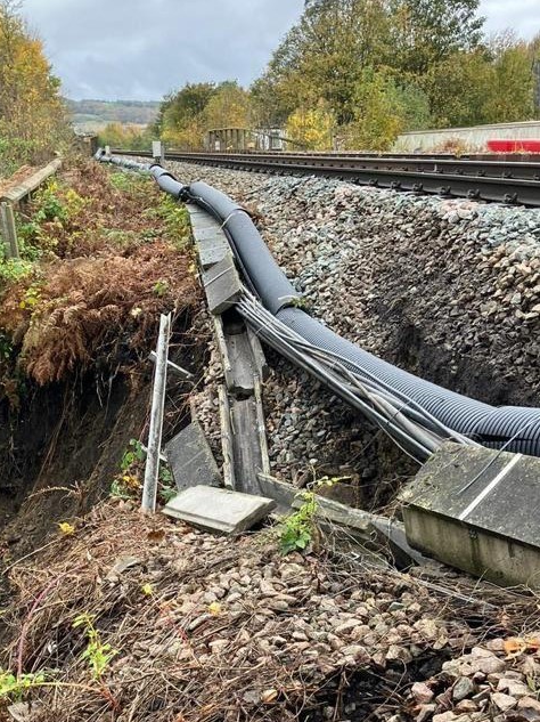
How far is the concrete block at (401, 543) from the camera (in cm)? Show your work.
Edge pixels: (375, 517), (433, 567)
Physical size ~ 40.5 cm
Size in the image = sqrt((433 - 375)**2 + (567 - 517)**2) = 77 px
Focal length ~ 650 px
Depth = focal length * physical size / size in the image = 650 * 40.5 / 77 = 341.9 cm
